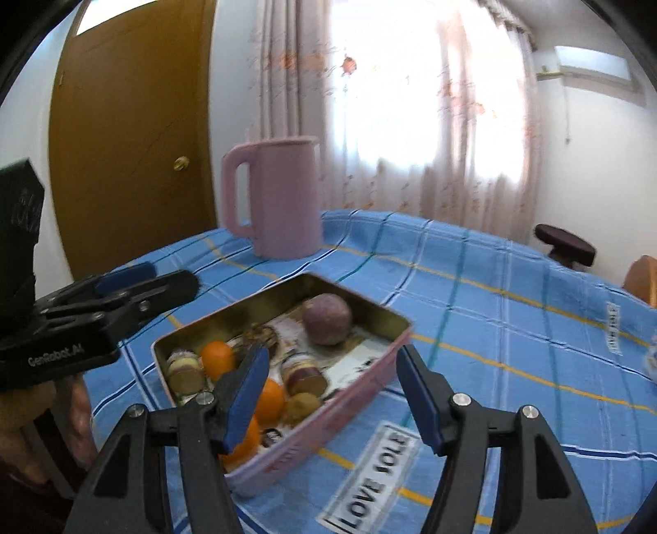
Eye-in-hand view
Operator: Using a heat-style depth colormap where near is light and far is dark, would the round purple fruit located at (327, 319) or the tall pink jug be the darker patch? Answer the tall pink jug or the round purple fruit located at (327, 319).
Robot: the tall pink jug
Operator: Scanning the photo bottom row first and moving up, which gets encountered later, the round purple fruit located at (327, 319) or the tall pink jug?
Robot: the tall pink jug
